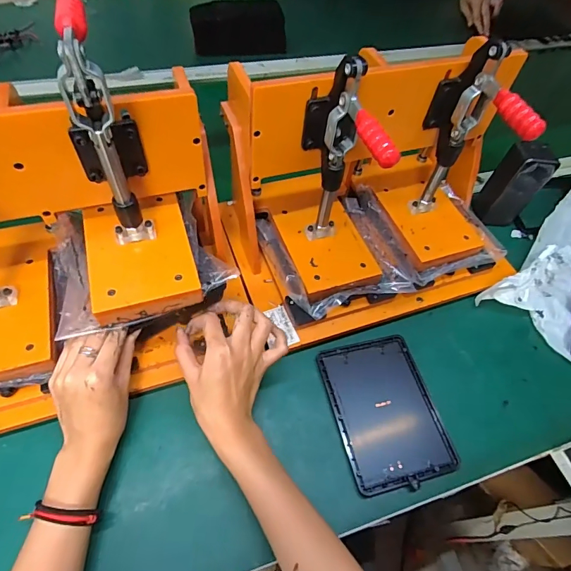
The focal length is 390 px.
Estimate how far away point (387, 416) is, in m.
0.455
